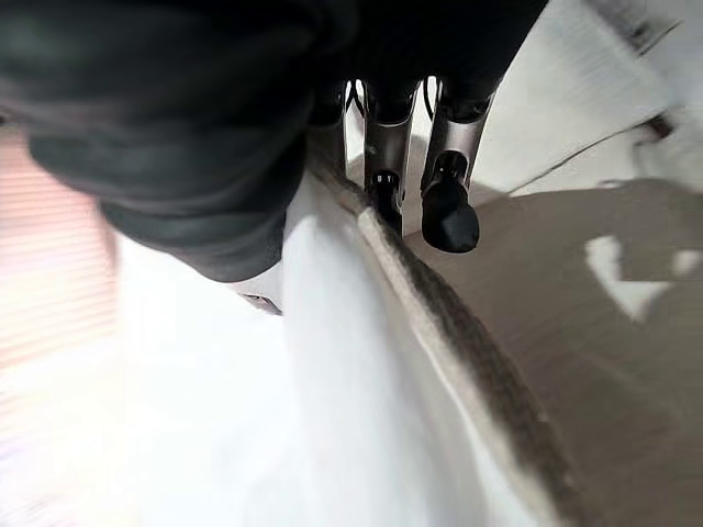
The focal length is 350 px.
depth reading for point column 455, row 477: 0.084m
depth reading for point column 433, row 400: 0.078m
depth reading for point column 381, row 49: 0.068m
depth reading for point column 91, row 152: 0.056m
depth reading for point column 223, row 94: 0.051m
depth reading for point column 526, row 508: 0.076m
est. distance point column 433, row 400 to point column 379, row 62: 0.073m
